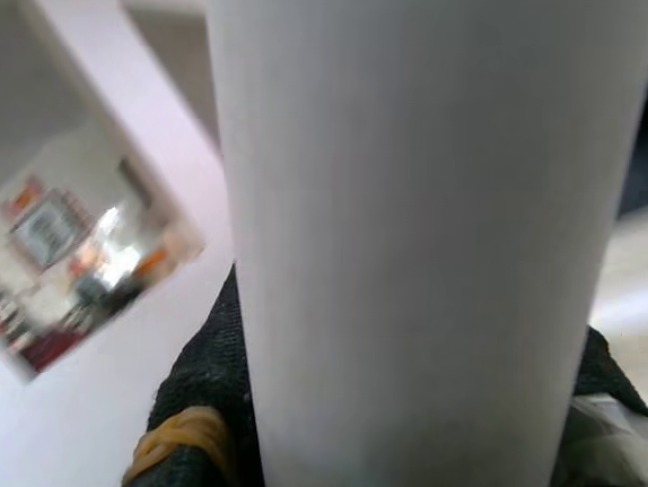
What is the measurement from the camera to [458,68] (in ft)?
0.127

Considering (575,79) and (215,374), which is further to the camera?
(215,374)

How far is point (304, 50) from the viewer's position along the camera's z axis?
0.041m

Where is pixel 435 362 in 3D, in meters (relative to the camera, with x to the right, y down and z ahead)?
(0.012, 0.013, 0.049)

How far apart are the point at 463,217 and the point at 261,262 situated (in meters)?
0.023

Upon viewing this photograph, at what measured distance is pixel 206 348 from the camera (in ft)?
0.213

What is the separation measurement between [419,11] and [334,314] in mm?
30

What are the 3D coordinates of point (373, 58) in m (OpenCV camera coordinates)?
(0.004, -0.016, 0.039)

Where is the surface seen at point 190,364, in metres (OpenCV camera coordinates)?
(-0.018, 0.017, 0.064)

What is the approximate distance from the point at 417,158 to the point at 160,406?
0.153 feet

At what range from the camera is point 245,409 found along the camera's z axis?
0.061 meters

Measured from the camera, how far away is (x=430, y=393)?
0.051m

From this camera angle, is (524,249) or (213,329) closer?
(524,249)

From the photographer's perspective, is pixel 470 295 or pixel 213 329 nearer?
pixel 470 295

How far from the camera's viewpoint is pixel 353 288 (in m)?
0.048

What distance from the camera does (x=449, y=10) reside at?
3.7 cm

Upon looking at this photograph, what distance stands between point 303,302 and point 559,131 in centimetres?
3.1

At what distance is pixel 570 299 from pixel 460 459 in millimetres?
23

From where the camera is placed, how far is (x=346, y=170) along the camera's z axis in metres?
0.043

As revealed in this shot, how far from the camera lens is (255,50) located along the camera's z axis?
44 mm
